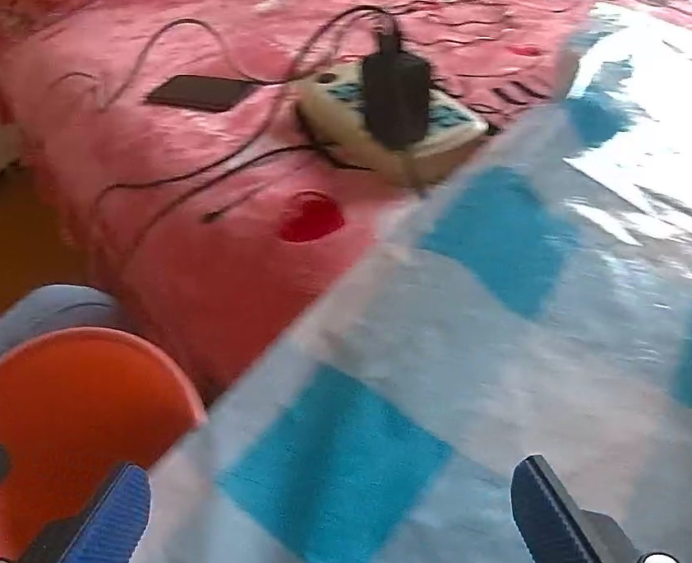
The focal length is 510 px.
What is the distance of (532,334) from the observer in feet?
0.564

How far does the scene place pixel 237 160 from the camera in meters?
0.434

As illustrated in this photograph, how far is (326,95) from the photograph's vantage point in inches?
17.41

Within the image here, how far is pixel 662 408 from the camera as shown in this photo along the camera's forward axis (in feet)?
0.479

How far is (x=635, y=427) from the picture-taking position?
14.4 centimetres

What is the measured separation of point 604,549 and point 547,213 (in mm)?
159

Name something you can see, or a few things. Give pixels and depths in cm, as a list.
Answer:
- checked cloth (414, 321): 17.2 cm

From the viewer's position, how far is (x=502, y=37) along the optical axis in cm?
57.0

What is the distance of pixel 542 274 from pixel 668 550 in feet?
0.369

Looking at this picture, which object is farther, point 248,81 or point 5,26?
point 5,26

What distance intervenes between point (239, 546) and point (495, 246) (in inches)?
5.57

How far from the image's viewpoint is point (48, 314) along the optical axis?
14.34 inches

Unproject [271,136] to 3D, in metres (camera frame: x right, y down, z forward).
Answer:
(-0.069, -0.136, 0.457)

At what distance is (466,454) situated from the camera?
146mm

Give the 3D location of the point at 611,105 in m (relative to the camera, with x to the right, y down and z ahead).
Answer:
(0.151, -0.104, 0.250)

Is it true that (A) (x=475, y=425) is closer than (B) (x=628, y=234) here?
Yes

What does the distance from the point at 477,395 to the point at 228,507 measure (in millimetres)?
88

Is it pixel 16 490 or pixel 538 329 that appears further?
pixel 16 490
